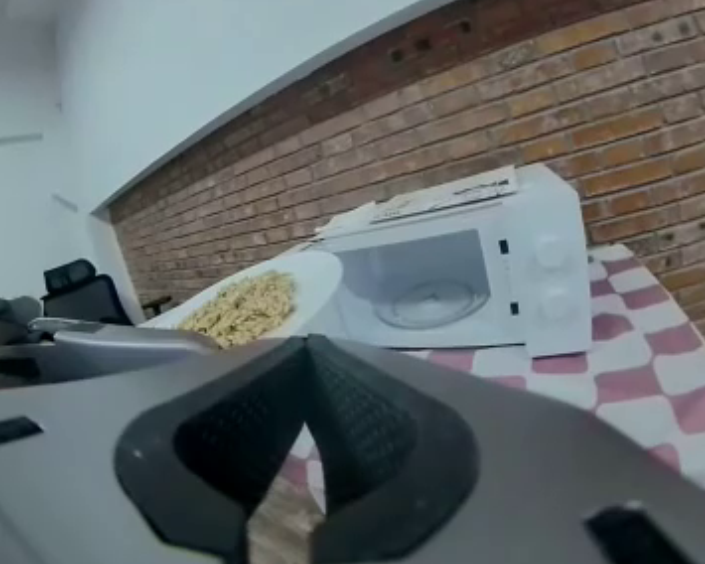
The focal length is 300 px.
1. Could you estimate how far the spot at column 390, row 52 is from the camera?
approximately 646 mm
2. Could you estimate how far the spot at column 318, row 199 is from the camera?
approximately 954 mm
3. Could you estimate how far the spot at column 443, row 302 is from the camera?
approximately 632 mm
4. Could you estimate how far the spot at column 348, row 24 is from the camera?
approximately 534 mm
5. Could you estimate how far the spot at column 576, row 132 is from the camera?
approximately 570 mm
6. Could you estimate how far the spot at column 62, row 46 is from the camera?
approximately 1165 mm
